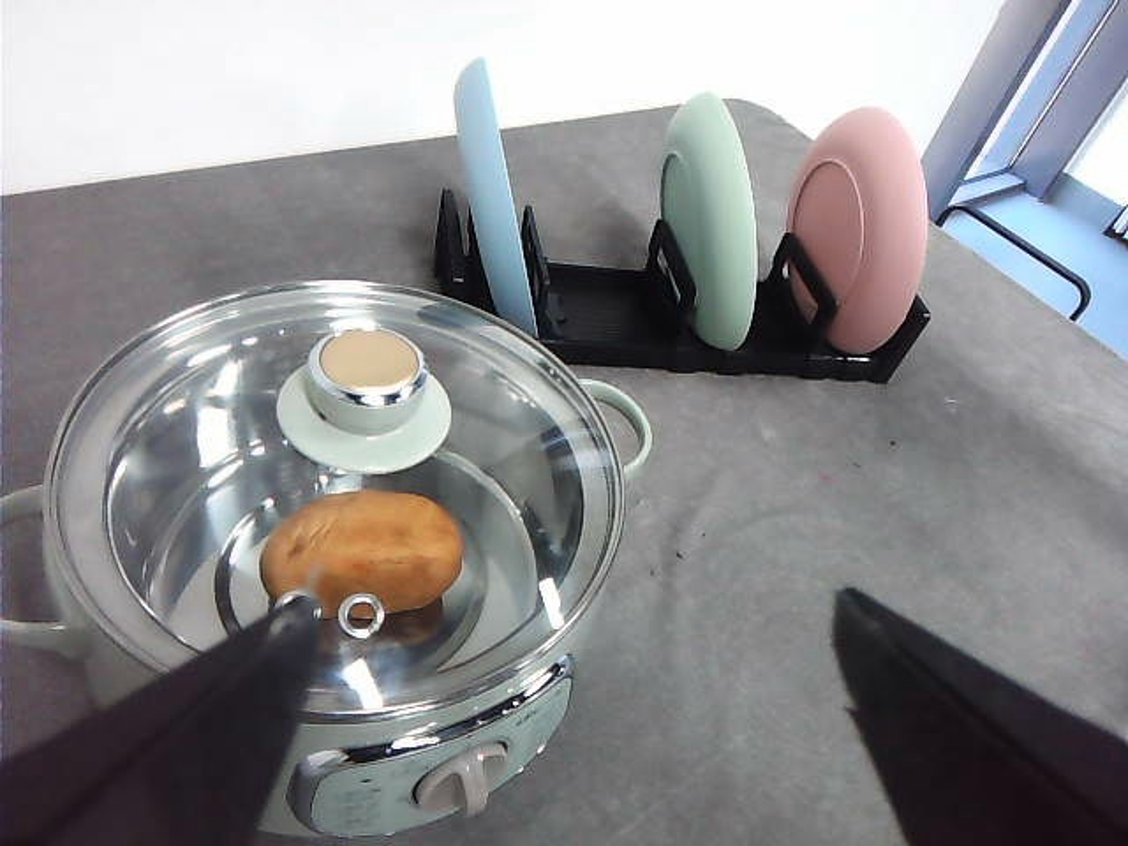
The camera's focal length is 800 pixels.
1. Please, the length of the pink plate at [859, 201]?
17.8 centimeters
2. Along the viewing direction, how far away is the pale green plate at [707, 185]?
56.8 centimeters
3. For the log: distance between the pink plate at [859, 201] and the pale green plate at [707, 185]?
13.2 centimeters
